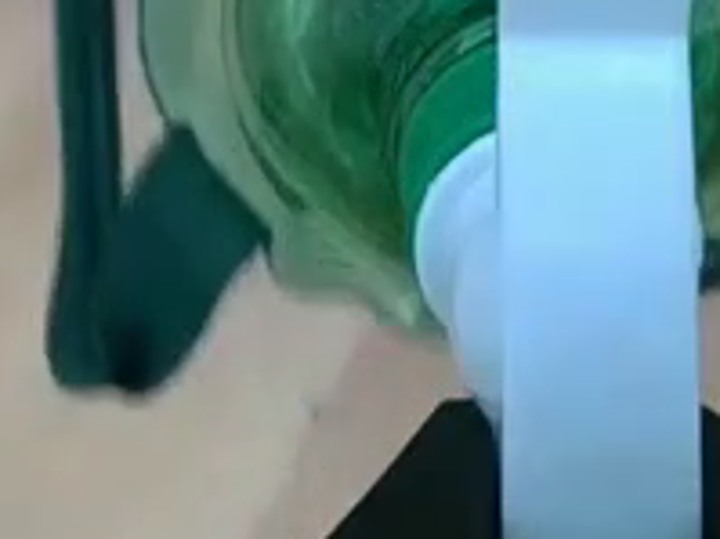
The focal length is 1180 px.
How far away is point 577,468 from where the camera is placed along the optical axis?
8.2 cm

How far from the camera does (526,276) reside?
8.3 centimetres

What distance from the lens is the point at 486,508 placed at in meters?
0.082

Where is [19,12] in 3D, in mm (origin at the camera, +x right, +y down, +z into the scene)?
(-97, -74, 343)

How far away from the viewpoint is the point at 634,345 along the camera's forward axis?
3.23 inches

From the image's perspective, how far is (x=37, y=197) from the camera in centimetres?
34.8

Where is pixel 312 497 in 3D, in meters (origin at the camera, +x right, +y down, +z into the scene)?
(-0.013, 0.067, 0.348)

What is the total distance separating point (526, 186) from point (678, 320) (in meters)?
0.014

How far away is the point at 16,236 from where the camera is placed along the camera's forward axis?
34.9 cm

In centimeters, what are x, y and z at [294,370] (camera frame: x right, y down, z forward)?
(-1.8, 2.9, 34.5)

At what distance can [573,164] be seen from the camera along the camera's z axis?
0.084 meters

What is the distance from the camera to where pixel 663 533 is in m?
0.081

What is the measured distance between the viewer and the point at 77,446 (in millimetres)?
353
